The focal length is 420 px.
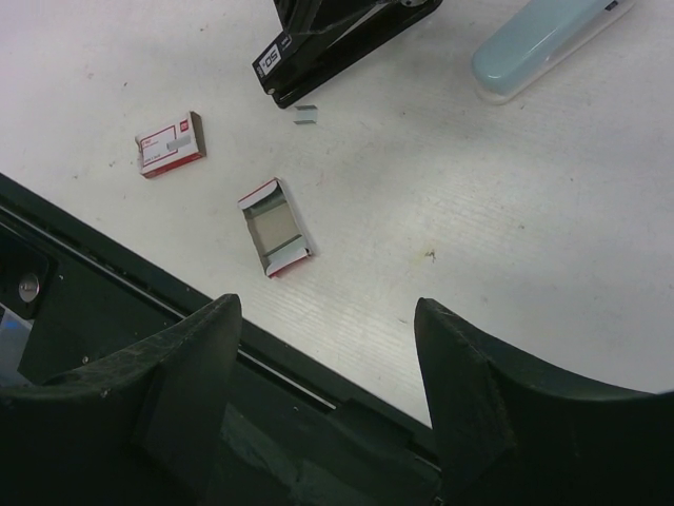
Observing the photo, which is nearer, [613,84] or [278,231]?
[613,84]

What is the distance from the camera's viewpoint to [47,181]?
1.440 feet

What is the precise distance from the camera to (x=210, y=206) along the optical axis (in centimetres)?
35.8

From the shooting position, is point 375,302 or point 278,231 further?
point 278,231

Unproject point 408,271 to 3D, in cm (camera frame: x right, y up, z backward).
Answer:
(5.1, -1.4, -29.2)

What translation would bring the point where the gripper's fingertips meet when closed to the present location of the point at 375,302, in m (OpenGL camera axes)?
(0.032, -0.017, -0.149)

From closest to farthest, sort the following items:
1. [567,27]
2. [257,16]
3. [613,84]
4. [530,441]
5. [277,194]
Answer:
[530,441]
[567,27]
[613,84]
[277,194]
[257,16]

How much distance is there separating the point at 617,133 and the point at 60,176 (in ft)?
1.629

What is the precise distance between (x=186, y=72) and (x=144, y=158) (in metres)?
0.089

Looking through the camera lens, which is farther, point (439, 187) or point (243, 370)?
point (243, 370)

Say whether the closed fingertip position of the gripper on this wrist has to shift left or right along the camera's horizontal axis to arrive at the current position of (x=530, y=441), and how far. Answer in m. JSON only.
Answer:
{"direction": "right", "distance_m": 0.033}

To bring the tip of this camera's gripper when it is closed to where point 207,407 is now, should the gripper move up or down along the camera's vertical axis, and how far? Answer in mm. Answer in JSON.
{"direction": "down", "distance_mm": 23}

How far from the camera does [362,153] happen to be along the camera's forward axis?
1.021 feet

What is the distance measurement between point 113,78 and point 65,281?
0.691 ft

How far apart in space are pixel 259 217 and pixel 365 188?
0.298 feet

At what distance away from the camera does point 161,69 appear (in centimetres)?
39.1

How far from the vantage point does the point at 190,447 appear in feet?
0.315

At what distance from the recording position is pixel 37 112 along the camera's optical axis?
0.454m

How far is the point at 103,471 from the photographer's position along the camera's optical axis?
0.062 metres

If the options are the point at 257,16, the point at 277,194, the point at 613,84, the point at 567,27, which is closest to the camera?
the point at 567,27

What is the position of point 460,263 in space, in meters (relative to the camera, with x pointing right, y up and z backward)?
(0.085, -0.008, -0.280)

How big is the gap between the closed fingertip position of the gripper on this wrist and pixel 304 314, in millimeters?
173

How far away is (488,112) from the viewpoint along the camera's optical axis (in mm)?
281

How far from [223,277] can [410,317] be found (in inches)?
6.24

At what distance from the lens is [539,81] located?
0.887 ft

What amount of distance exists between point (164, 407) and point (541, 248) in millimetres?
247

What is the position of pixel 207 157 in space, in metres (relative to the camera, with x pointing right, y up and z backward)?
(-0.111, 0.082, -0.363)
